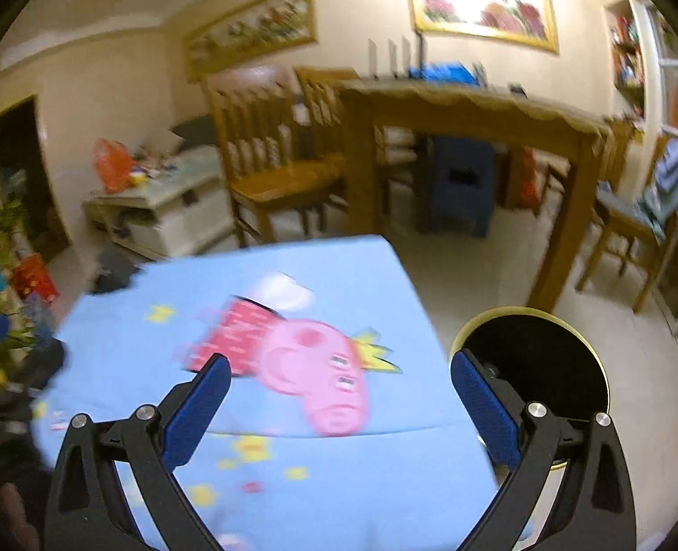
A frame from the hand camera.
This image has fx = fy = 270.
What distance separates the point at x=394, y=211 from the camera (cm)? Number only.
175.8
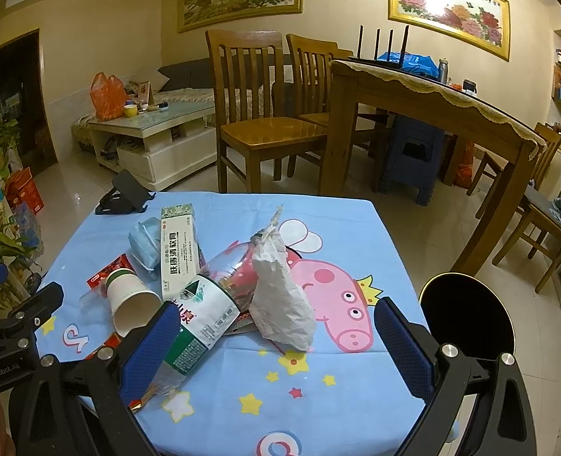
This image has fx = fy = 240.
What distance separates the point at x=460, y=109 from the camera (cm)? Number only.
55.4
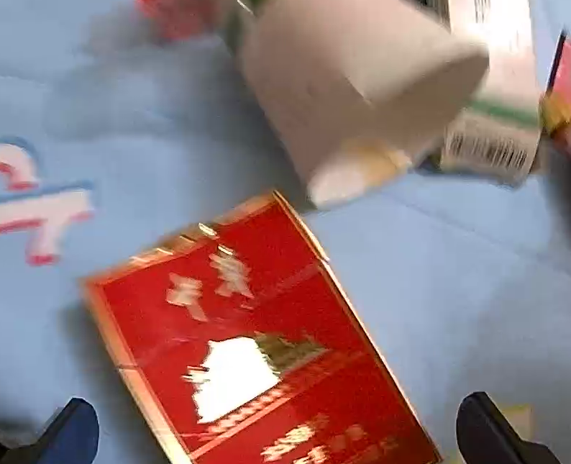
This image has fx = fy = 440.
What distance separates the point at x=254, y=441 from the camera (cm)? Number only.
10.0
